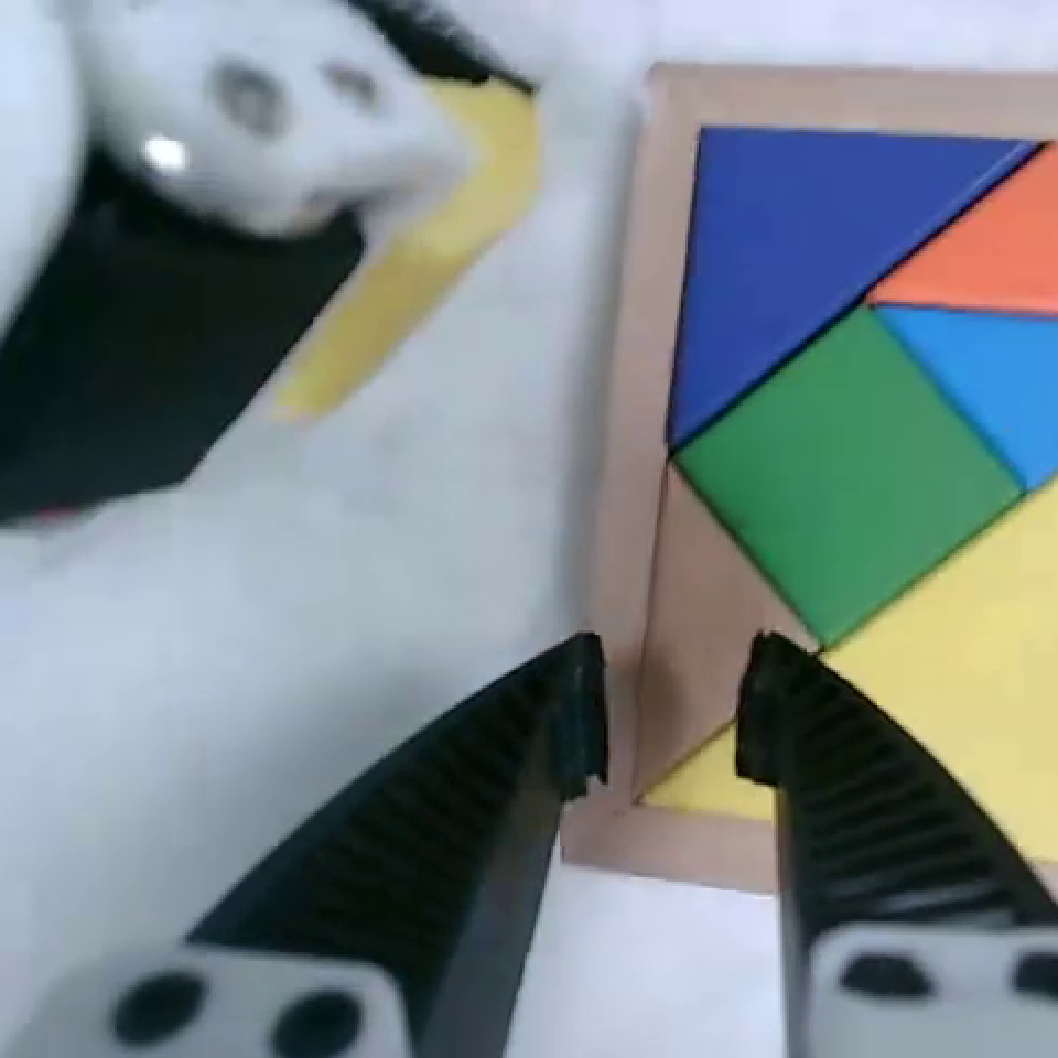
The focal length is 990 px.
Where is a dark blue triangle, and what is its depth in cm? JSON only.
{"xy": [807, 210], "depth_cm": 16.1}
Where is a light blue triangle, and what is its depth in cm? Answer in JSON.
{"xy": [1050, 375], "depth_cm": 15.6}
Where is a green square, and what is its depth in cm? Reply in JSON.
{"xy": [851, 472], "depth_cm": 15.9}
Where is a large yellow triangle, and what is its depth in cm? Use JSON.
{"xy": [1028, 664], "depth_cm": 15.6}
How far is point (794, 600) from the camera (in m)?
0.160
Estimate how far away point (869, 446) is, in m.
0.159
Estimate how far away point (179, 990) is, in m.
0.076
